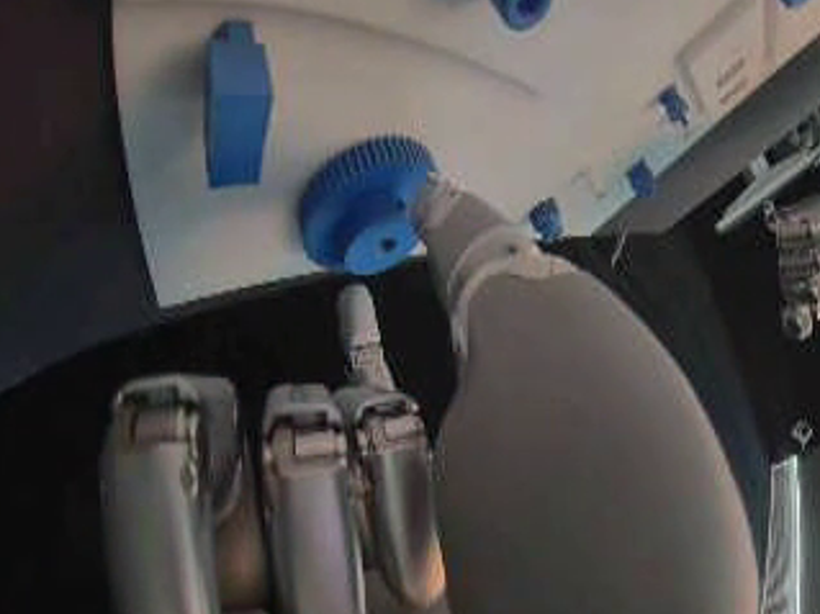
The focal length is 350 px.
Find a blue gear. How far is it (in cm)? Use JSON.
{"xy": [363, 206], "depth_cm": 12.0}
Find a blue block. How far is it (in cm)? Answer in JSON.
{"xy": [237, 104], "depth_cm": 5.1}
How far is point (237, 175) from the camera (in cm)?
6.4
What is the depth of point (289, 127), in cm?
8.8
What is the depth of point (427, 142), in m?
0.128
